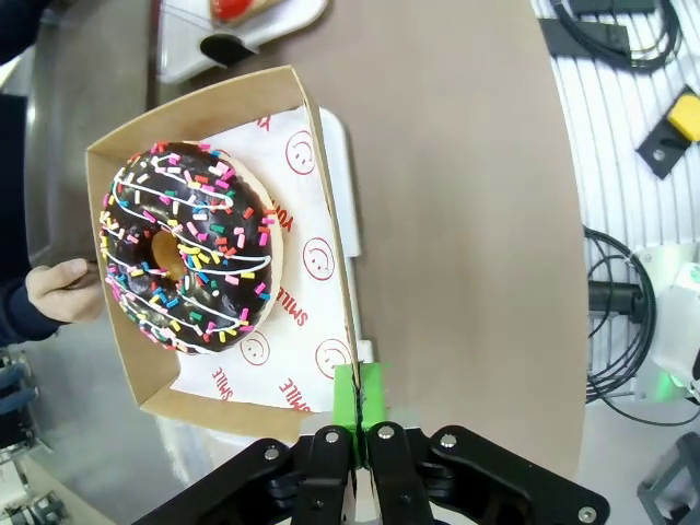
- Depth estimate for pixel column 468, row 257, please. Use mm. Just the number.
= 416
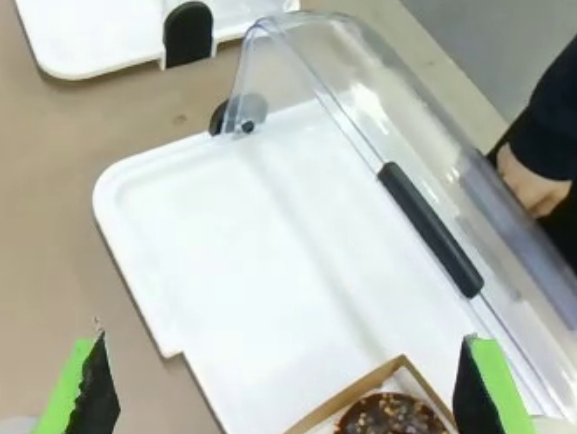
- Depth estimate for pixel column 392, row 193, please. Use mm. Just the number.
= 366
